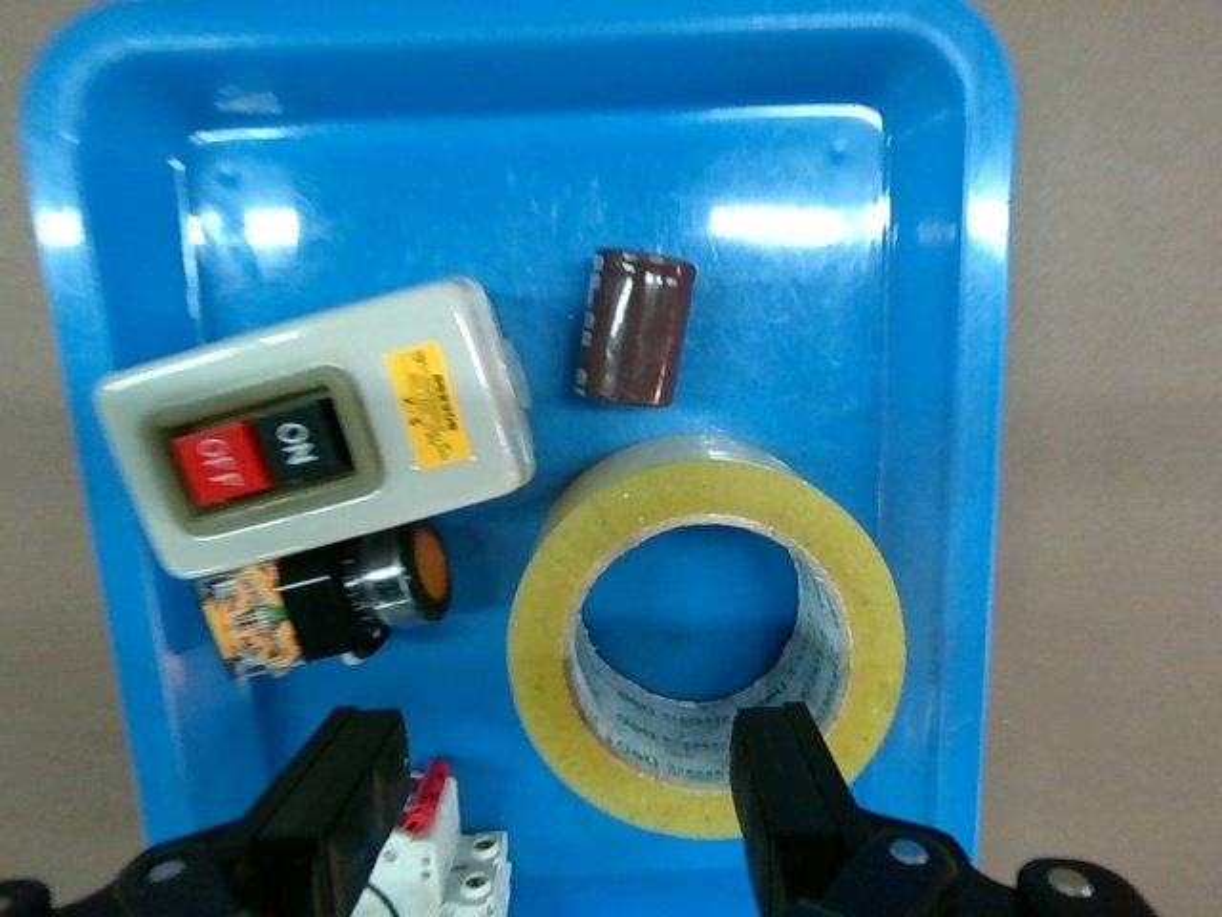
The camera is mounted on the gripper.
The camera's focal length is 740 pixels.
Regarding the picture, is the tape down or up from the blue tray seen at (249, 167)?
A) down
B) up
A) down
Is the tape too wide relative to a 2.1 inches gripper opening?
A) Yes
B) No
A) Yes
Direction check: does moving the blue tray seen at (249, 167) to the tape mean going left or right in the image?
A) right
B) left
A) right
